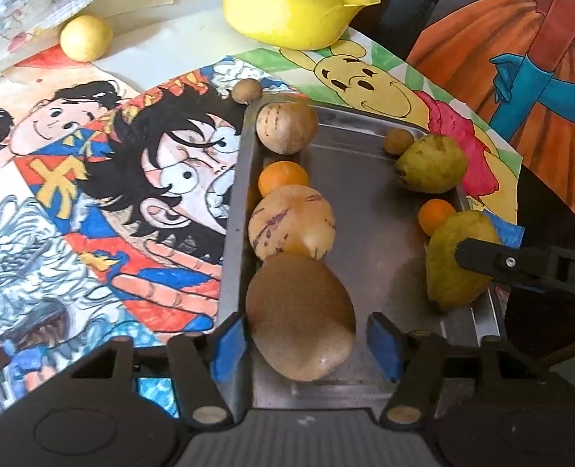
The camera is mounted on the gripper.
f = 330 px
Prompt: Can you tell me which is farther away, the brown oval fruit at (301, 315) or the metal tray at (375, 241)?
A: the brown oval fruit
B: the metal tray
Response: B: the metal tray

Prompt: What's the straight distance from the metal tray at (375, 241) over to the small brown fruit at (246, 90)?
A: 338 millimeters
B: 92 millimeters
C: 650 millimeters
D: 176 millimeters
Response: D: 176 millimeters

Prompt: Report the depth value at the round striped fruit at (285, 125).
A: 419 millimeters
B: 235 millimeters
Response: B: 235 millimeters

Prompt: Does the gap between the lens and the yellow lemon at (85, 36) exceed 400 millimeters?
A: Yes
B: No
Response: B: No

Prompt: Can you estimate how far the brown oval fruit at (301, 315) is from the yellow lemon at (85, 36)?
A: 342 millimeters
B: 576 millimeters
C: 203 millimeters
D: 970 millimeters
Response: A: 342 millimeters

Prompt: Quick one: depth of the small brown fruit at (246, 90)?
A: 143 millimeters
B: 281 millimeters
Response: B: 281 millimeters

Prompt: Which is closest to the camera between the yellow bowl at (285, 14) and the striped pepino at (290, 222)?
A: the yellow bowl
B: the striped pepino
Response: B: the striped pepino

